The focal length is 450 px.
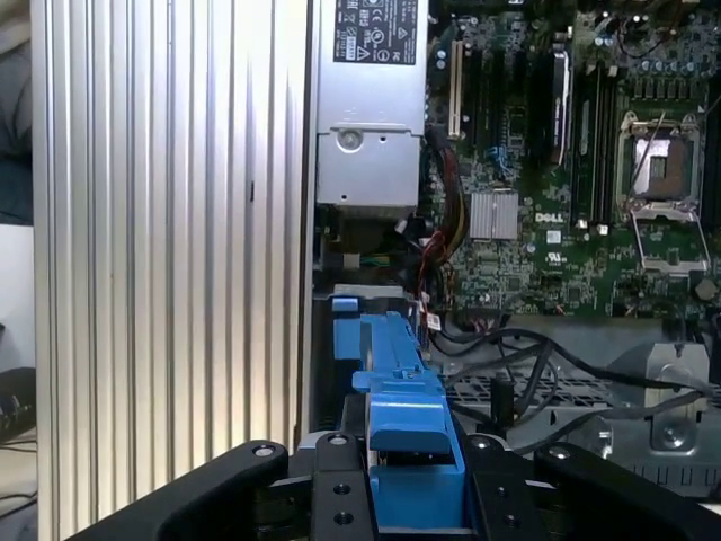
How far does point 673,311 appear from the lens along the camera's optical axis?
1.421ft

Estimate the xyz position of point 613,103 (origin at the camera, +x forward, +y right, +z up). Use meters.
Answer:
(0.418, 0.240, 0.164)

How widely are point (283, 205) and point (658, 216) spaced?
0.37 metres

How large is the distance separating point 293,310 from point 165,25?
0.31 meters

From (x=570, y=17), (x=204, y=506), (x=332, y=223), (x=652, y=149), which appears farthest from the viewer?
(x=652, y=149)

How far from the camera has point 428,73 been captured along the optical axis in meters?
0.42

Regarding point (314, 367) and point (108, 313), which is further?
point (108, 313)

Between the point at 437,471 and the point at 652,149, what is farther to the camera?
the point at 652,149

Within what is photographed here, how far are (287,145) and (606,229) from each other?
0.32m

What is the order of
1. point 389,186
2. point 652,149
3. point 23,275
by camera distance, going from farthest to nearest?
point 23,275 > point 652,149 > point 389,186

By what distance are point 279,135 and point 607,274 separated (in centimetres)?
35.3

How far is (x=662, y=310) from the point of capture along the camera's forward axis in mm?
433

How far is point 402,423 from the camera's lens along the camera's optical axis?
0.11 meters

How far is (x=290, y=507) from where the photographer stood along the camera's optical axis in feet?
0.32

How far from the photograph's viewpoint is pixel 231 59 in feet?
1.48

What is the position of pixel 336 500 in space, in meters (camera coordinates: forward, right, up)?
(0.084, -0.004, -0.042)

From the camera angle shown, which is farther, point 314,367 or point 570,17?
point 570,17

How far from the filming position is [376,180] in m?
0.28

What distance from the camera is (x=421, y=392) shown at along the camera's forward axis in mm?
120

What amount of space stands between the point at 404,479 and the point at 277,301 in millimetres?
371

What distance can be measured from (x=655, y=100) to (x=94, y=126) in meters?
0.56

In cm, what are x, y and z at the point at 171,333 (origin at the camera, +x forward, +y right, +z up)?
(46.1, -19.5, -5.8)

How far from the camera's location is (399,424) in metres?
0.11
